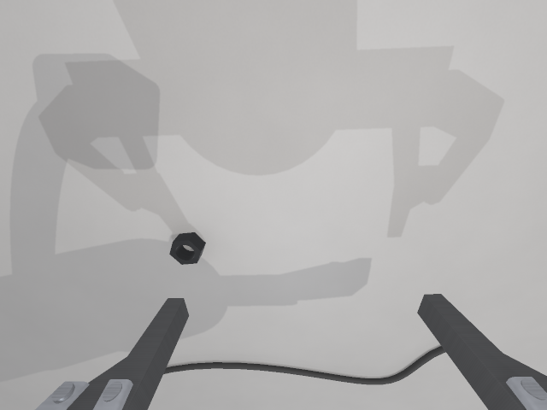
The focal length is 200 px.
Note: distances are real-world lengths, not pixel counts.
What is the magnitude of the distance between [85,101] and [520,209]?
0.224 meters

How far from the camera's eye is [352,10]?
7.4cm

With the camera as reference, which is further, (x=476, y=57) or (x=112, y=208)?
(x=112, y=208)

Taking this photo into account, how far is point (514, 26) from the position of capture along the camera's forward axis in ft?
0.245

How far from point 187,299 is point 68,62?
14.0 centimetres

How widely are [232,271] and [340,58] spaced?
125mm

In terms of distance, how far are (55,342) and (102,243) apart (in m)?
0.122

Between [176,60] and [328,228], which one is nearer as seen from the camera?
[176,60]

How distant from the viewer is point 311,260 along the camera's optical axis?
0.399 feet

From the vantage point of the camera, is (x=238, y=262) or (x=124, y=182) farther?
(x=238, y=262)

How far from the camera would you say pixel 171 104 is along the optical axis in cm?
8.7

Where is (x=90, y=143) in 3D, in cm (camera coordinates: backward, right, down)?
(-9.5, -8.9, -3.0)

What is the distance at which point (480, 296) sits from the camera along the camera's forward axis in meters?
0.132

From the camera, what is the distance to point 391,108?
0.087m

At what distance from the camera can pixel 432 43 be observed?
0.077m

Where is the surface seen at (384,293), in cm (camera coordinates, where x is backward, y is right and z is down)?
(-13.2, 7.5, 6.0)

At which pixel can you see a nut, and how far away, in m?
[184, 252], 0.117 m

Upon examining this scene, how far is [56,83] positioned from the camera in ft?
0.277
